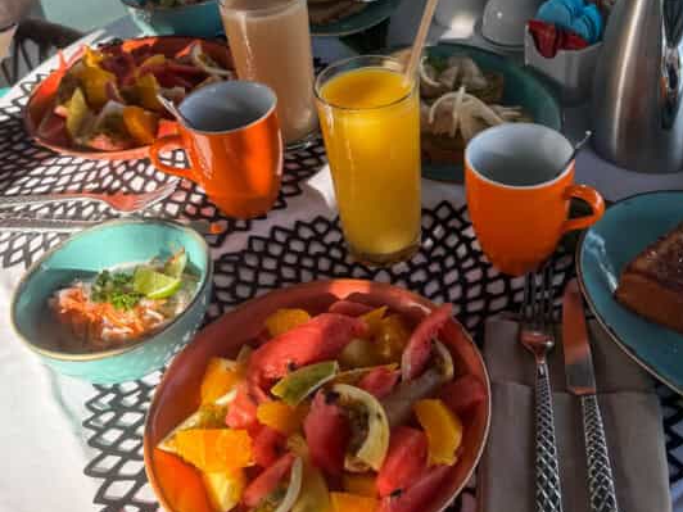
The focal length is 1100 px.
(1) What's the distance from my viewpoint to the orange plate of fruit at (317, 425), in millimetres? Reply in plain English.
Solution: It's roughly 681 mm from the lens.
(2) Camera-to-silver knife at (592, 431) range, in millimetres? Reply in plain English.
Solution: Maybe 718 mm.
